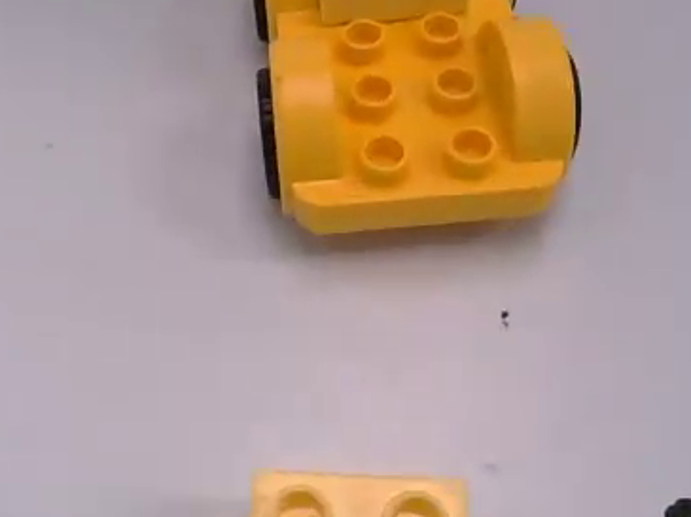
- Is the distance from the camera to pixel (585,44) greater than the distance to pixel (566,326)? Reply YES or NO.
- YES
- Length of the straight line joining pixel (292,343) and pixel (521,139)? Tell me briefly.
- Best guess: 5.7 centimetres.
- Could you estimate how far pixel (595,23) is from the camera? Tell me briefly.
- Approximately 19.1 centimetres.
